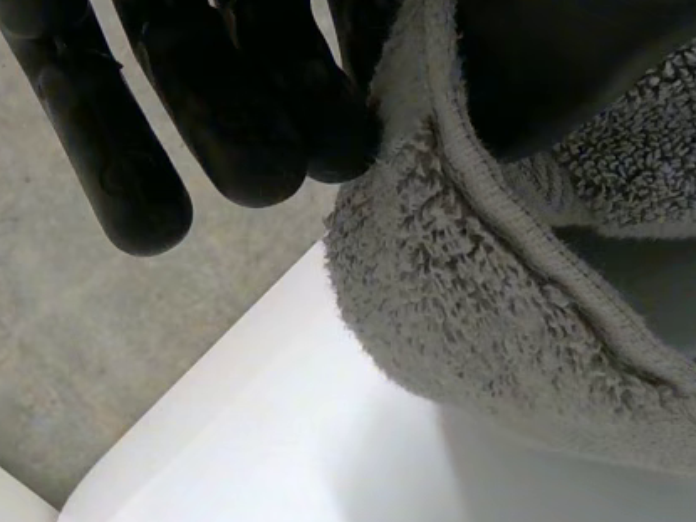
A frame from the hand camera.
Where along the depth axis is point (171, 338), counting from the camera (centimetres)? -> 61.0 cm
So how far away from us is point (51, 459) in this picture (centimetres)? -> 59.7 cm
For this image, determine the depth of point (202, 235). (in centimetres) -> 60.3 cm
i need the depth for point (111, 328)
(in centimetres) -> 59.4 cm
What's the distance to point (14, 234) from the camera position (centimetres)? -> 56.0 cm
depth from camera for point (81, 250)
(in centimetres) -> 57.7 cm
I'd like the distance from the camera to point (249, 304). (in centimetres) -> 62.3 cm
